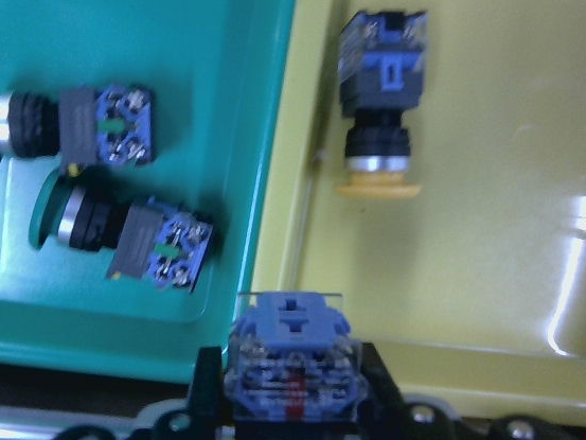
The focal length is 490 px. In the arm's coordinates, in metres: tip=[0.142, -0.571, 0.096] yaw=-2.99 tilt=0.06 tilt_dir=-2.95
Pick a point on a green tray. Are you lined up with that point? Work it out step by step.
Green tray: pixel (187, 20)
Going straight down, the gripper lands at: (261, 287)
Gap right in the picture ≈ -0.034 m
Gap up in the picture ≈ 0.132 m
Picture right, in the arm's axes = (cos(yaw), sin(yaw)) = (cos(-2.99), sin(-2.99)) = (-0.989, -0.151)
Picture up, in the arm's axes = (-sin(yaw), cos(yaw)) = (0.151, -0.989)
Move = gap right · picture right + gap up · picture up = -0.034 · (-0.989, -0.151) + 0.132 · (0.151, -0.989) = (0.054, -0.125) m
New position = tip + move = (0.142, -0.571) + (0.054, -0.125) = (0.196, -0.696) m
Length of the move = √(0.054² + (-0.125)²) = 0.136 m
Lined up (within 0.02 m)? 0.136 ≥ 0.02, so no
